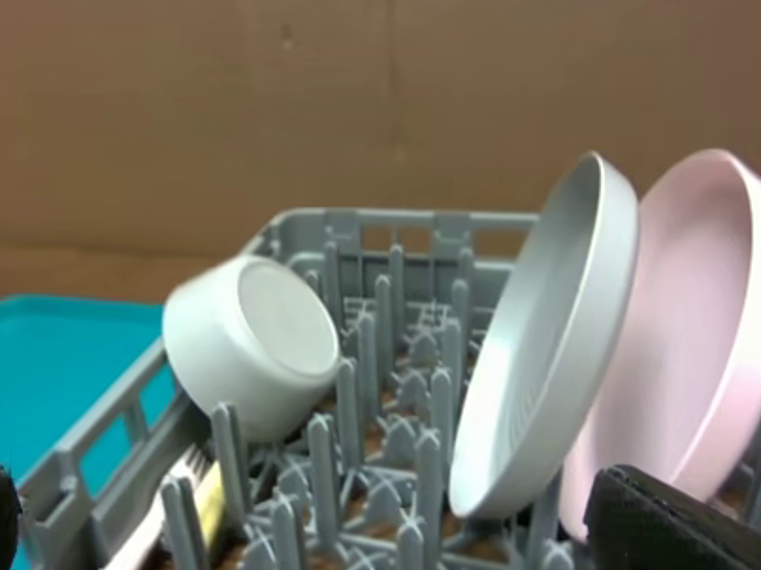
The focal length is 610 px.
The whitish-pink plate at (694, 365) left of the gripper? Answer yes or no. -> no
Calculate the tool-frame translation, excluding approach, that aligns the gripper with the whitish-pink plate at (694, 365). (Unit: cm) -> 17.1 cm right, 7.7 cm down
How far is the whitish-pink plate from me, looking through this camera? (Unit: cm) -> about 26.7 cm
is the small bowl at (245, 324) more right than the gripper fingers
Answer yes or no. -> no
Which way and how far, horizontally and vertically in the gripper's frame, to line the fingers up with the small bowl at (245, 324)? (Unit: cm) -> 3.2 cm left, 9.6 cm down
